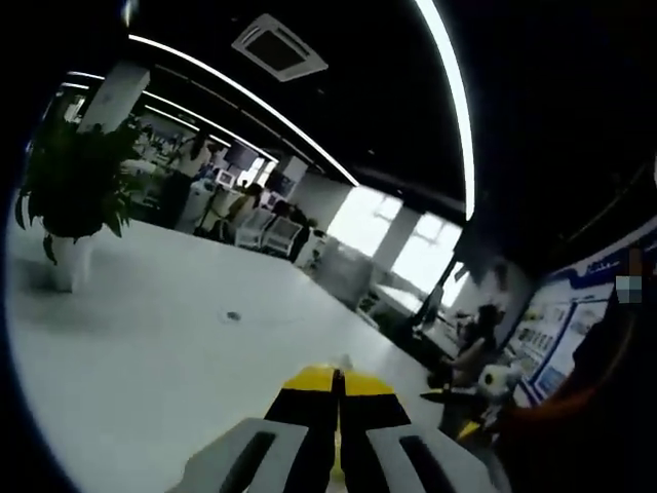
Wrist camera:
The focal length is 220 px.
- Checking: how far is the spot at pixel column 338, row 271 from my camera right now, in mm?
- 1768 mm
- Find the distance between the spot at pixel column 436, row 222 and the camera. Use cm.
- 475.8 cm
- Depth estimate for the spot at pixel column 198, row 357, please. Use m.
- 0.324 m
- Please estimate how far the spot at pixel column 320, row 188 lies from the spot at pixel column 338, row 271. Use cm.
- 528.4 cm
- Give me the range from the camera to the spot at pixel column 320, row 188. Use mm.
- 6387 mm
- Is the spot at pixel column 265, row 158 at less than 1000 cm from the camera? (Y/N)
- Y
